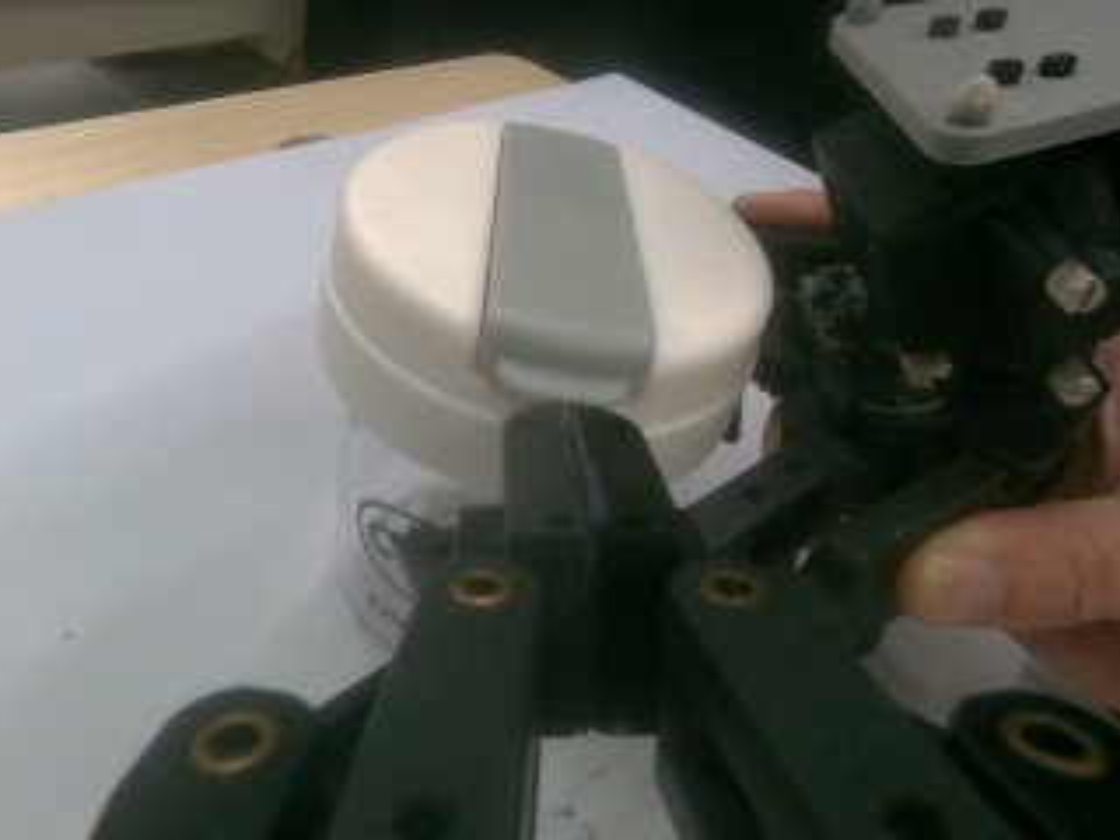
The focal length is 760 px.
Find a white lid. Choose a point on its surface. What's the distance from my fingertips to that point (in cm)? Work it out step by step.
Where the fingertips would meet: pixel (555, 471), depth: about 11.4 cm
White lid: pixel (449, 264), depth: about 12.2 cm
Ahead = object depth - fingertip depth = 12.2 - 11.4 = 0.8 cm
Right of the fingertips: about -1.6 cm
Down from the fingertips: about -3.3 cm
Distance = sqrt(ahead^2 + right^2 + down^2) = sqrt(0.8^2 + (-1.6)^2 + (-3.3)^2) = 3.8 cm
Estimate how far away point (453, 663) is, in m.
0.06
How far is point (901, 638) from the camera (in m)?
0.24
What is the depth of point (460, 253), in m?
0.12
